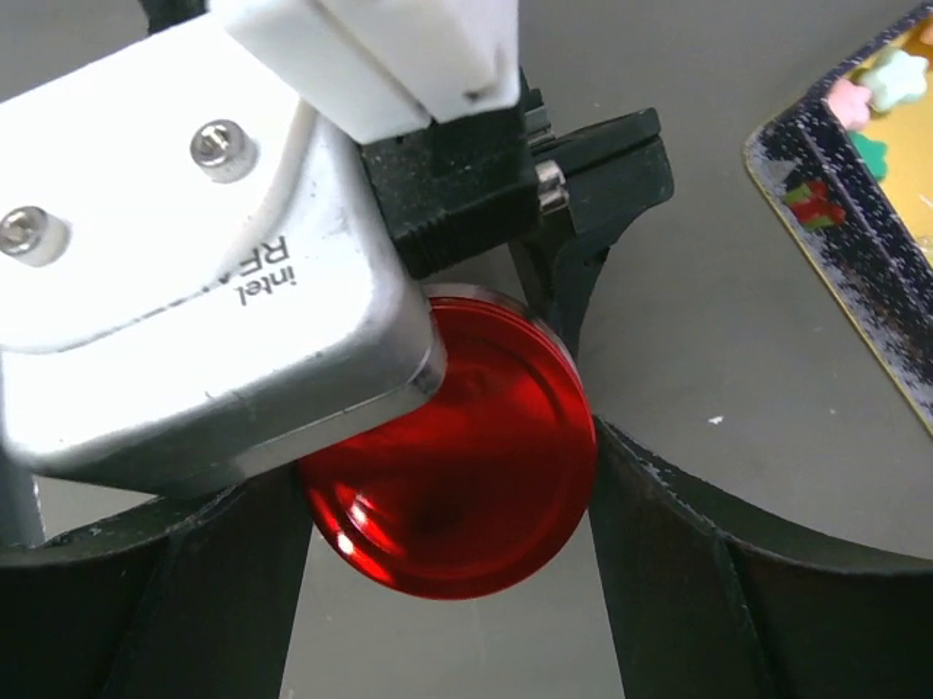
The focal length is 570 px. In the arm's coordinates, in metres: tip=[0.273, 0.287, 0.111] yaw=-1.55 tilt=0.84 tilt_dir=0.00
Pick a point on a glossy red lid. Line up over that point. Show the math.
Glossy red lid: at (452, 501)
Where the gripper would land: (452, 431)
Gap right in the picture ≈ 0.000 m
Gap up in the picture ≈ -0.010 m
Picture right, in the arm's axes = (cos(yaw), sin(yaw)) = (cos(-1.55), sin(-1.55)) = (0.021, -1.000)
Picture up, in the arm's axes = (-sin(yaw), cos(yaw)) = (1.000, 0.021)
Move = gap right × picture right + gap up × picture up = 0.000 × (0.021, -1.000) + (-0.010) × (1.000, 0.021) = (-0.010, 0.000) m
Goal = tip + move = (0.273, 0.287) + (-0.010, 0.000) = (0.263, 0.287) m
Distance to move = √((-0.010)² + 0.000²) = 0.010 m
Lined up already (within 0.02 m)? 0.010 < 0.02, so yes
